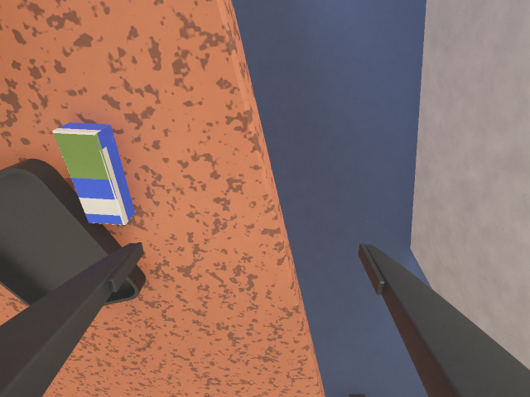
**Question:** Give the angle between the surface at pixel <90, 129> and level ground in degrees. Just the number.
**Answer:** 88

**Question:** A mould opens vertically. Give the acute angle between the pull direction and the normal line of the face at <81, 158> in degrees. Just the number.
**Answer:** 0

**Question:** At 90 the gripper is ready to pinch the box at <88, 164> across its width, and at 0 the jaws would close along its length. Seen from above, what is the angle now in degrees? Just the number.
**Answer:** 88

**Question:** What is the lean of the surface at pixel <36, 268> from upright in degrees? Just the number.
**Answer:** 90

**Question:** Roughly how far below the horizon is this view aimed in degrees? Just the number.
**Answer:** 57

